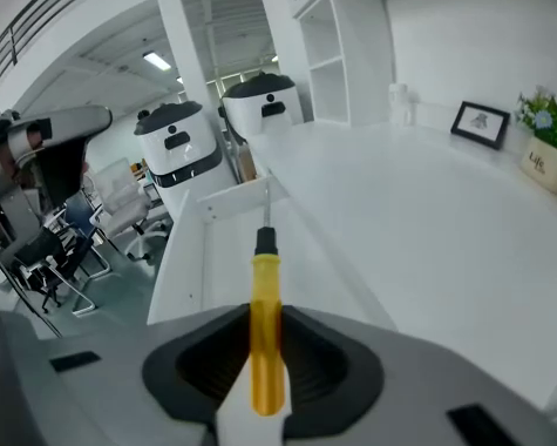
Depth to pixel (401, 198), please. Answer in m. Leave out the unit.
0.226
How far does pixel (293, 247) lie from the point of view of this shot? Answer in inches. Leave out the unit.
14.8
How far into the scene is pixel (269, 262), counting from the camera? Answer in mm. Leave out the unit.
114
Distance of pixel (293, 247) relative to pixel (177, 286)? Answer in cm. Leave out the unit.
23.6
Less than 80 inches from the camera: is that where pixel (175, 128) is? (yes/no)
yes
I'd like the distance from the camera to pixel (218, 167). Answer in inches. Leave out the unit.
48.7
